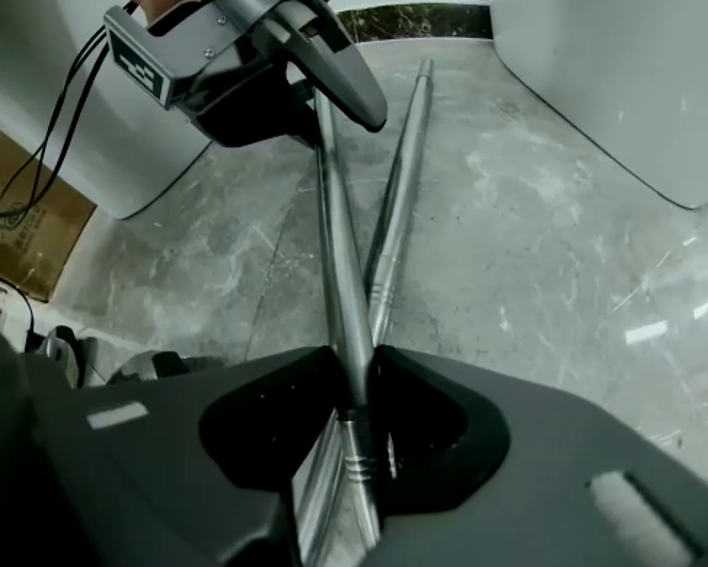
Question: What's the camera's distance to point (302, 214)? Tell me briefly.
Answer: The z-distance from the camera to point (302, 214) is 179 millimetres.

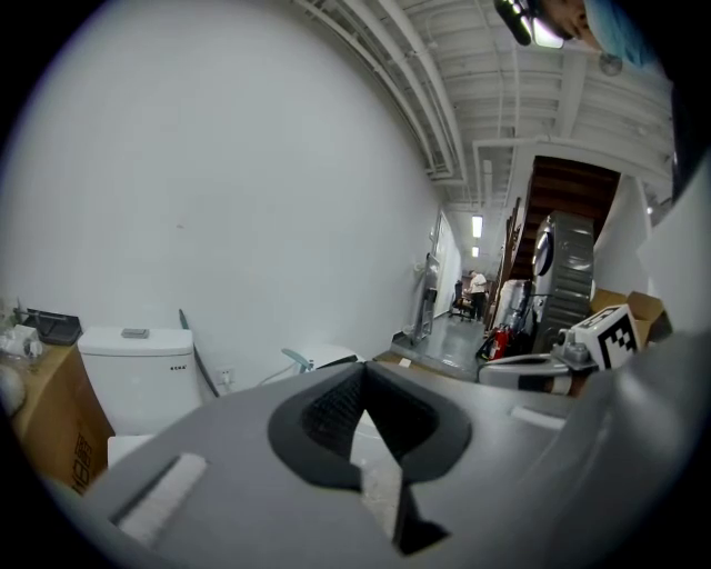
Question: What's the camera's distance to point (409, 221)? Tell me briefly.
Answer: The z-distance from the camera to point (409, 221) is 1616 millimetres.

